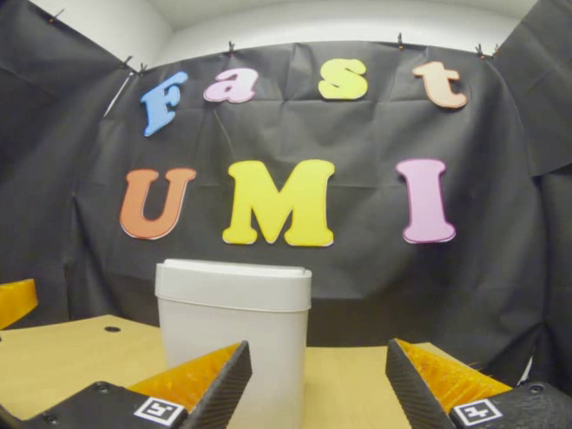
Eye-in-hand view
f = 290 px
Relative to the camera, point (518, 186) sits at a depth of 26.3 in.
From the camera's viewpoint, the farther of point (449, 113) and point (255, 31) is point (255, 31).
The depth of point (393, 153) is 33.3 in.
The image puts point (364, 228) at a depth of 31.6 in.
The distance between the lens and point (495, 178) is 27.9 in.
Looking through the camera, point (476, 239) is about 27.6 in away.
